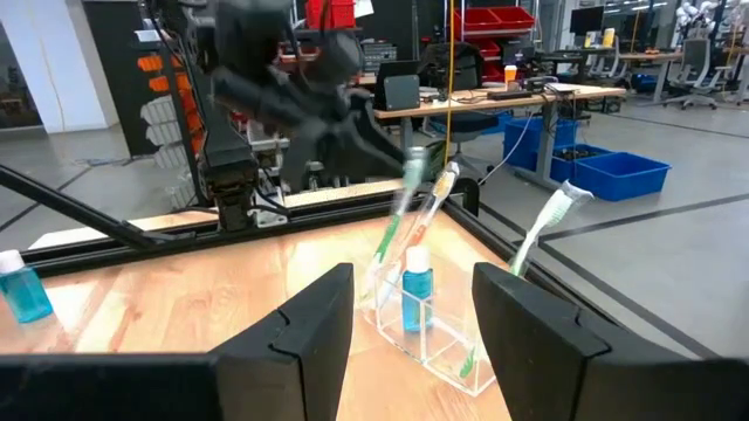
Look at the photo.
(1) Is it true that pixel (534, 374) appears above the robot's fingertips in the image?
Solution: No.
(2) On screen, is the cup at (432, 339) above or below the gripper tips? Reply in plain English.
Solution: In the shot, the cup at (432, 339) is below the gripper tips.
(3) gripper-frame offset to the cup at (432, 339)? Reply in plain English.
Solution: To get to the cup at (432, 339): 49 millimeters right, 213 millimeters down and 233 millimeters forward.
